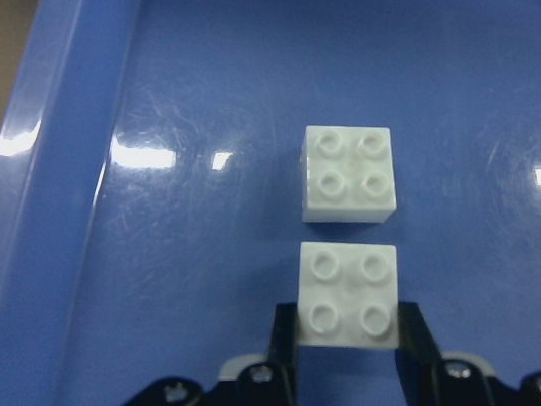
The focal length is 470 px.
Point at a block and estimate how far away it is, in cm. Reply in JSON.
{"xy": [346, 304], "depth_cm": 14.7}
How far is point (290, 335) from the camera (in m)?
0.131
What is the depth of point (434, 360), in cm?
11.7
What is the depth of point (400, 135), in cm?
20.0
